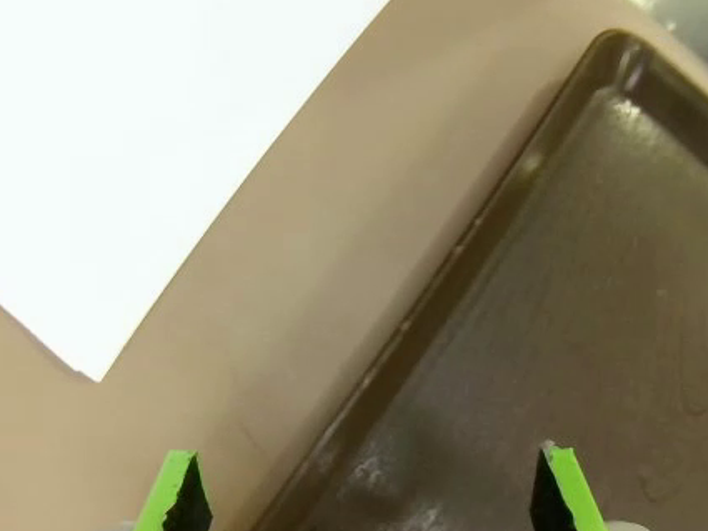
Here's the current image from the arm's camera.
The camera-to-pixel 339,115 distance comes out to 0.285 m.
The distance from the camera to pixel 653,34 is 0.327 m.
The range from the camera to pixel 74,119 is 0.268 m.
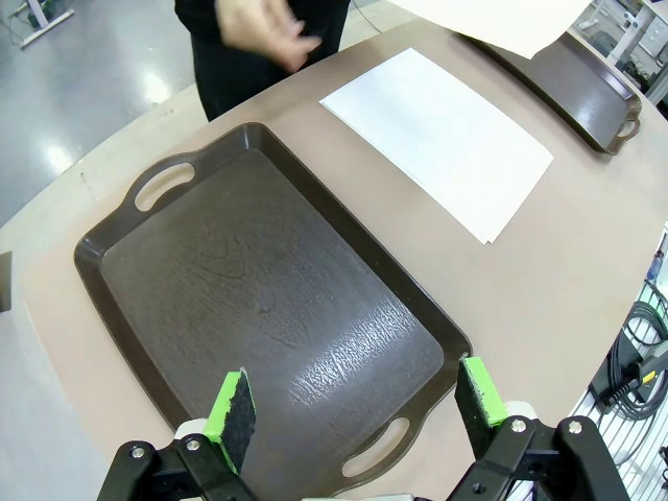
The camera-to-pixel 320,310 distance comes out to 0.394 m.
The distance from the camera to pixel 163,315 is 0.380 m.
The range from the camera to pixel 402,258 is 0.427 m.
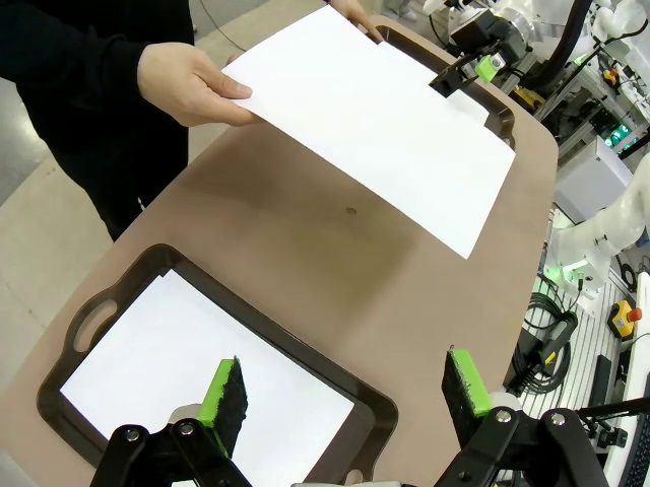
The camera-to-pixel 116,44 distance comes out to 0.308 m.
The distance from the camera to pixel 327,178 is 0.574 m.
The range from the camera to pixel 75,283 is 1.218 m.
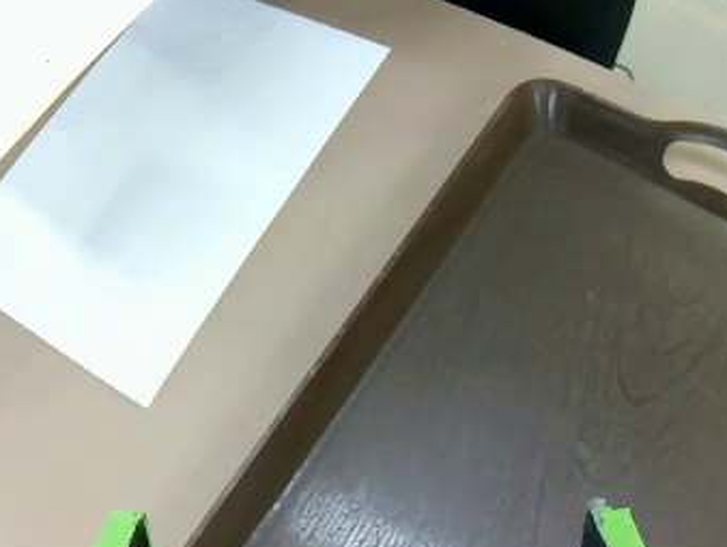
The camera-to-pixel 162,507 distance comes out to 0.423 m.
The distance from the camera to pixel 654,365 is 0.410 m.
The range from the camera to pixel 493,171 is 0.468 m.
